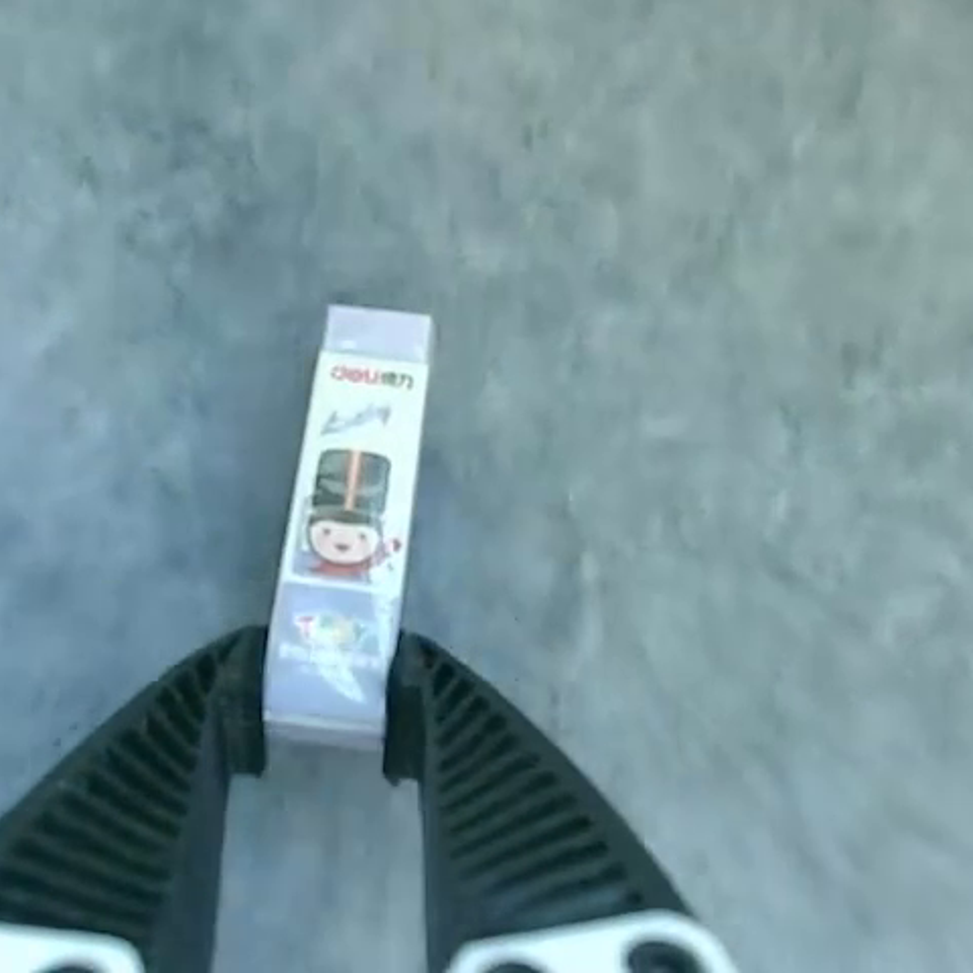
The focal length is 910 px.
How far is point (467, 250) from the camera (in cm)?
15.3
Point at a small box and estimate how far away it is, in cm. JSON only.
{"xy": [337, 613], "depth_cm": 11.9}
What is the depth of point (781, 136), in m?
0.162
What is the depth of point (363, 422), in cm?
13.4
